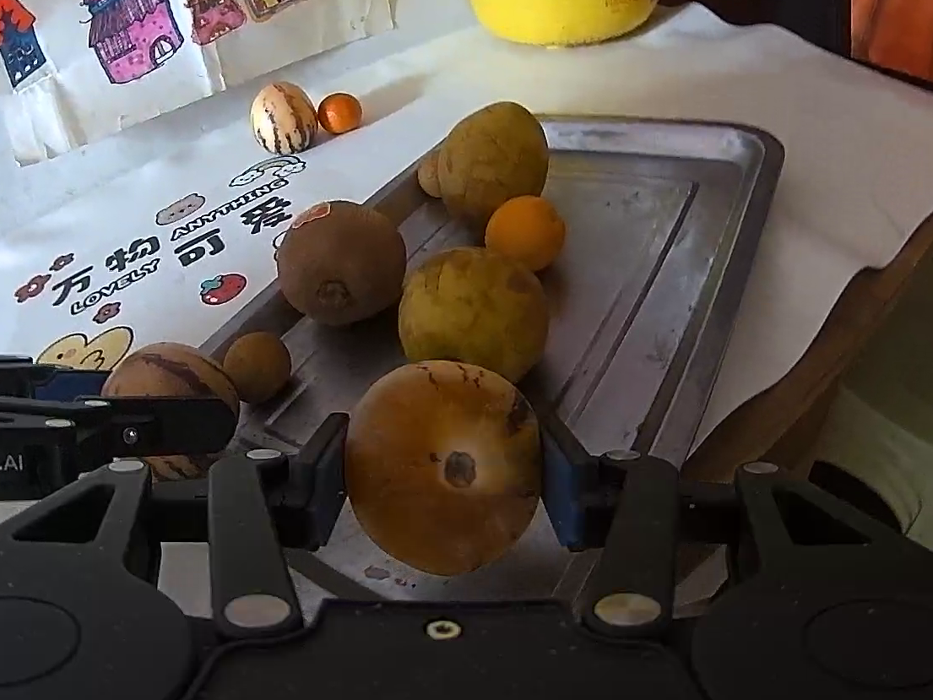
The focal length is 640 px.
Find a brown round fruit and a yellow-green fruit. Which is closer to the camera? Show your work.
Brown round fruit: at (340, 257), depth ~ 25.3 cm
Yellow-green fruit: at (471, 306), depth ~ 19.7 cm
Depths: 19.7 < 25.3
Answer: yellow-green fruit
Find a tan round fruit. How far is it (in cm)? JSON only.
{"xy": [443, 440], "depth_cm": 11.8}
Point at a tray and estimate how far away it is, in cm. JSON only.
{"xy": [664, 208], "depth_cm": 29.0}
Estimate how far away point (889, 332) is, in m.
0.508
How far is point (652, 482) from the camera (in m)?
0.088
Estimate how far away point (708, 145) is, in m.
0.313
